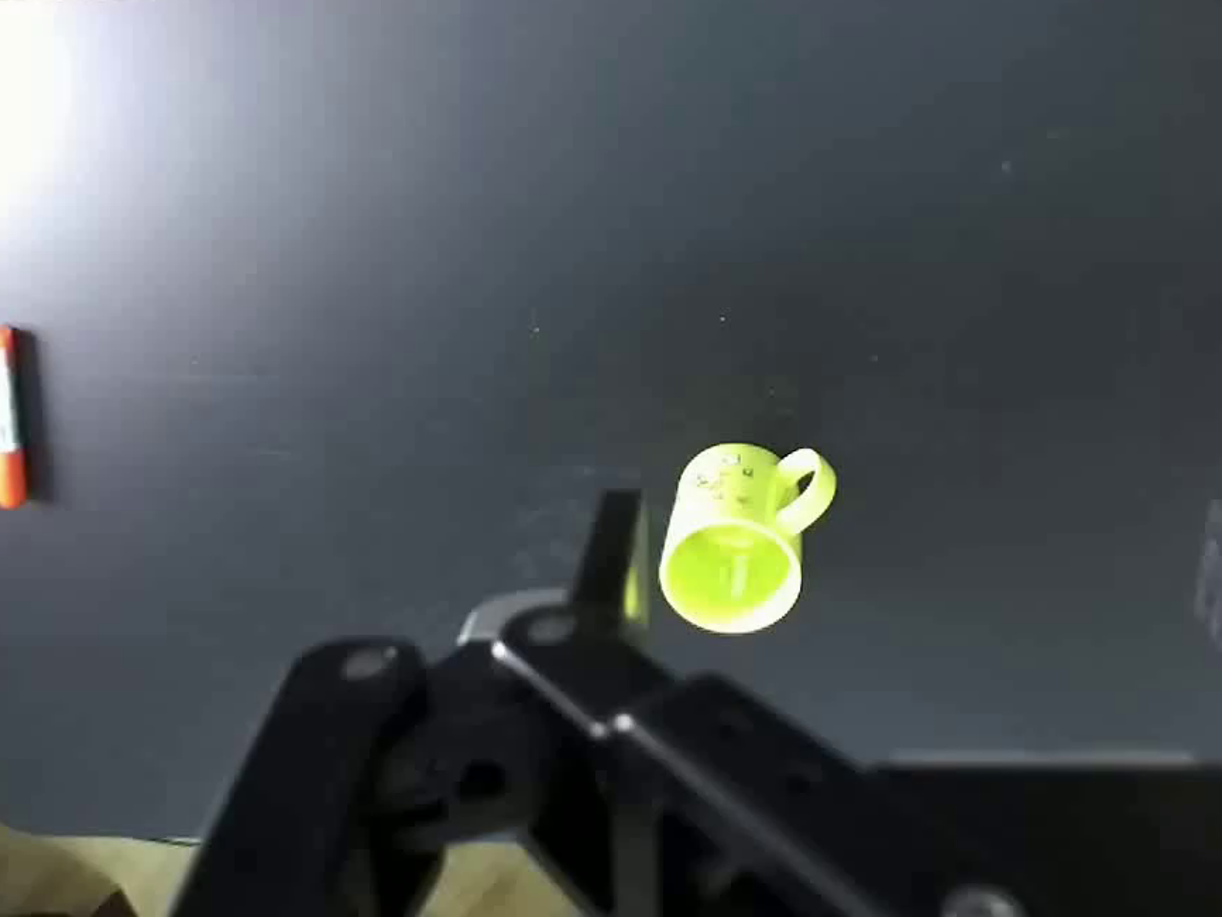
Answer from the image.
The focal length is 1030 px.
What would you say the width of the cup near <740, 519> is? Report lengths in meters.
0.087 meters, roughly.
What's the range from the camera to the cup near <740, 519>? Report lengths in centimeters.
The depth is 61.6 centimeters.
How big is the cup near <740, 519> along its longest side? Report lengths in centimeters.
Probably 12.5 centimeters.
